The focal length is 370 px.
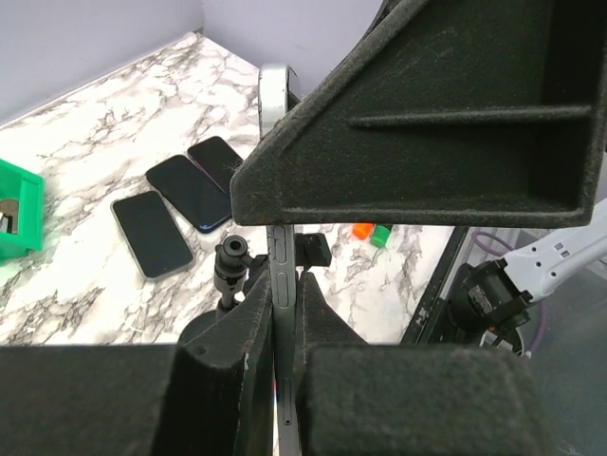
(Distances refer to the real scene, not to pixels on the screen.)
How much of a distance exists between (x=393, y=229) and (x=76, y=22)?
641 mm

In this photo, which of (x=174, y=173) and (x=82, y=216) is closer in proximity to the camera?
(x=82, y=216)

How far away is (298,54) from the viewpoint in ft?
2.584

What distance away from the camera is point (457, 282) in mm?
613

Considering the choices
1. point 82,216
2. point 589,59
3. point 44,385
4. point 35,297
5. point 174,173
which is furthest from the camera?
point 174,173

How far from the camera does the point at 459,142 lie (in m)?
0.085

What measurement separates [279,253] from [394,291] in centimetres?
51.3

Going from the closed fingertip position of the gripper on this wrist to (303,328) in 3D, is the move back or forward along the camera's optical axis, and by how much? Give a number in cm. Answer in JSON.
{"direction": "back", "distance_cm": 6.1}

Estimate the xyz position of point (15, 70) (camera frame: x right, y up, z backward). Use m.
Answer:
(-0.457, 0.254, -0.578)

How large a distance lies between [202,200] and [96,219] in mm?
155

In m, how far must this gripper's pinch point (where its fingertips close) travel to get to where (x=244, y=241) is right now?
0.138

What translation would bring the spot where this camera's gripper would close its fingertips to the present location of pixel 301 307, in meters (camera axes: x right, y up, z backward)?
(0.005, -0.002, 0.044)

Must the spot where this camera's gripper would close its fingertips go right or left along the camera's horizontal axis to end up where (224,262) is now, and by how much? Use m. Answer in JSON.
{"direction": "left", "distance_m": 0.055}

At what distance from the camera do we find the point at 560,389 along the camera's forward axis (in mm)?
554

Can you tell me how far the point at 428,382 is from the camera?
0.033m

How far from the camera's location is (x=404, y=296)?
58.8 centimetres

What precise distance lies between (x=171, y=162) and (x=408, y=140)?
59.3cm

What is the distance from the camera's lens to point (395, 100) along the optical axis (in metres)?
0.083

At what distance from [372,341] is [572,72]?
49.9 centimetres

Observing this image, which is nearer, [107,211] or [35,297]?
[35,297]

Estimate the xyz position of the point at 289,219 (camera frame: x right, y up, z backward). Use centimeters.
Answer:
(-0.4, 0.3, -9.2)

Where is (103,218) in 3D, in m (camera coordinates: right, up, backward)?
(-0.300, 0.020, -0.547)

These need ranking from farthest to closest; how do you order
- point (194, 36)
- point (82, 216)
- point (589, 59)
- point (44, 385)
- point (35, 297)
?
point (194, 36), point (82, 216), point (35, 297), point (589, 59), point (44, 385)

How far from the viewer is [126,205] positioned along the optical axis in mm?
556

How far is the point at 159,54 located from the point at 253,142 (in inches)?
12.00

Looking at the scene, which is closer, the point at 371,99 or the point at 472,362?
the point at 472,362

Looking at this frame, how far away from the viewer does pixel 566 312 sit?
2.094 ft
